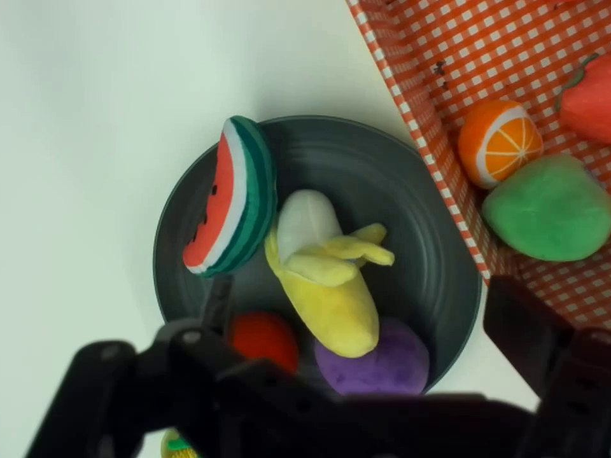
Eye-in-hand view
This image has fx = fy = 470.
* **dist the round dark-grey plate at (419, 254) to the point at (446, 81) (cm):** 12.9
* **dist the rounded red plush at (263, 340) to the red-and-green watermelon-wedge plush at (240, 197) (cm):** 11.6
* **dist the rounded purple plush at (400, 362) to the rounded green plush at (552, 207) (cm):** 14.3
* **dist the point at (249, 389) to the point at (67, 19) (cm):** 39.8
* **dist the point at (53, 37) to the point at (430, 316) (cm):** 38.6
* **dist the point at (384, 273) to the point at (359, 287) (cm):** 6.9
